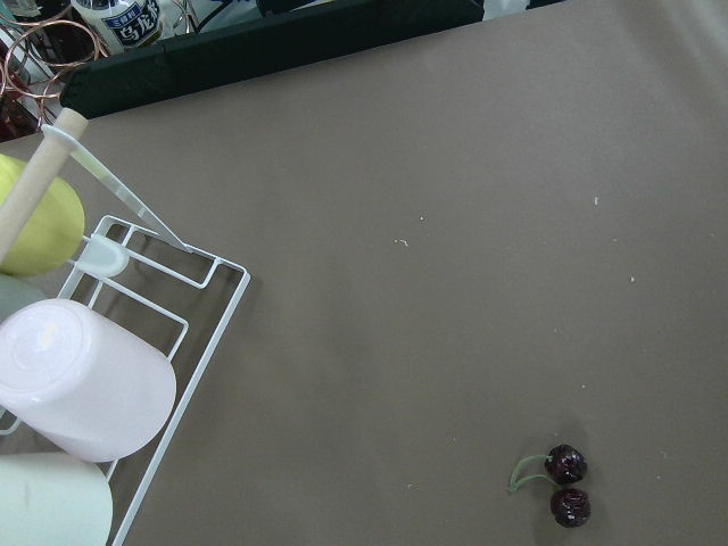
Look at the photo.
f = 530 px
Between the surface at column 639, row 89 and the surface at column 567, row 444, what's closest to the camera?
The surface at column 567, row 444

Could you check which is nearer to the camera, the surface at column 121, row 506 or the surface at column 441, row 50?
The surface at column 121, row 506

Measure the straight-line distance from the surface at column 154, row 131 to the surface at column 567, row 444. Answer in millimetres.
Approximately 425 mm

